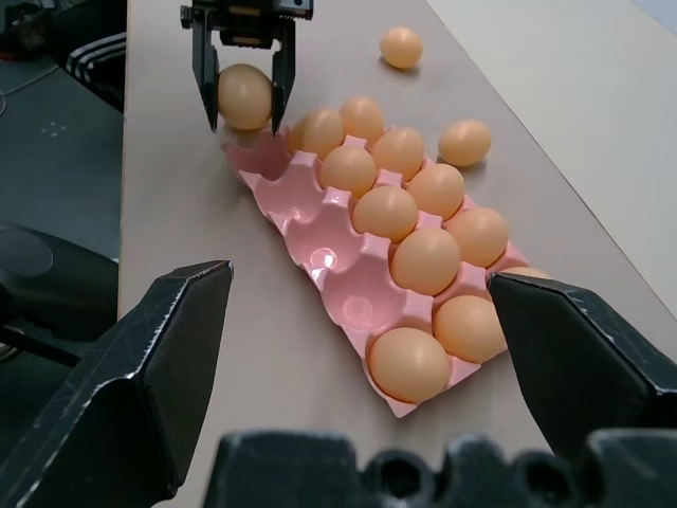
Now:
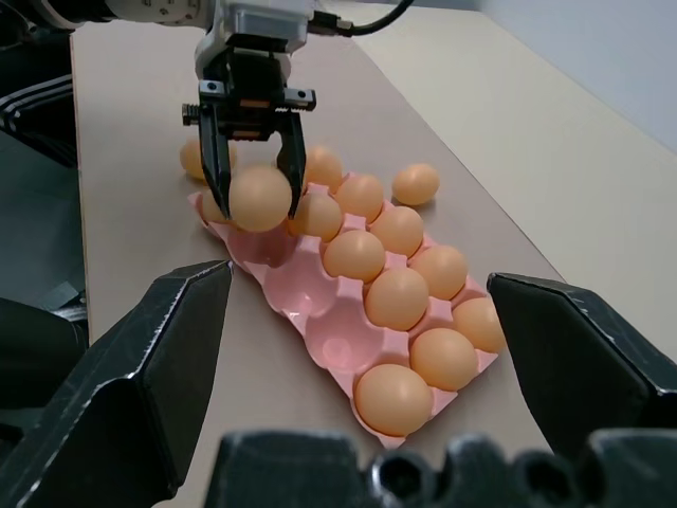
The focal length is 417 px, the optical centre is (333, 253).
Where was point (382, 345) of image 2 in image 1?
[403, 308]
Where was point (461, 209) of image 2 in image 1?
[514, 172]
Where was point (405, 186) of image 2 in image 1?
[452, 145]
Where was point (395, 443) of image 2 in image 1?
[405, 410]
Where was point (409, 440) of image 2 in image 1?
[424, 406]
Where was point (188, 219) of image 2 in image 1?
[221, 167]
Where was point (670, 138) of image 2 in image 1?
out of view
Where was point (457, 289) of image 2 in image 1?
[495, 256]
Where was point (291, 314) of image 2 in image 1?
[311, 269]
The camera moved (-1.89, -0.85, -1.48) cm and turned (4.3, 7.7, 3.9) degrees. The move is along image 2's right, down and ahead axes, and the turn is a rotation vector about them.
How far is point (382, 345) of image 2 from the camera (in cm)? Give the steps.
Match in image 1: (403, 308)
Lens distortion: small
With the camera's turn undone = (403, 308) rotated by (-4.3, -7.7, -3.9) degrees = (351, 336)
Parallax in x = 351 - 382 = -31 px
Pixels from centre = 351 - 333 = 18 px
Depth = (focal length · move right - pixels from centre · move ahead) / parallax = (417 · (-1.89) - 18 · (-1.48)) / (-31) = (-788.13 - (-26.64)) / (-31) = -761.49 / (-31) = 24.6 cm
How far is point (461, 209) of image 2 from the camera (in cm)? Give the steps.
Match in image 1: (514, 172)
Lens distortion: small
With the camera's turn undone = (514, 172) rotated by (-4.3, -7.7, -3.9) degrees = (445, 197)
Parallax in x = 445 - 461 = -16 px
Pixels from centre = 445 - 333 = 112 px
Depth = (focal length · move right - pixels from centre · move ahead) / parallax = (417 · (-1.89) - 112 · (-1.48)) / (-16) = (-788.13 - (-165.76)) / (-16) = -622.37 / (-16) = 38.9 cm
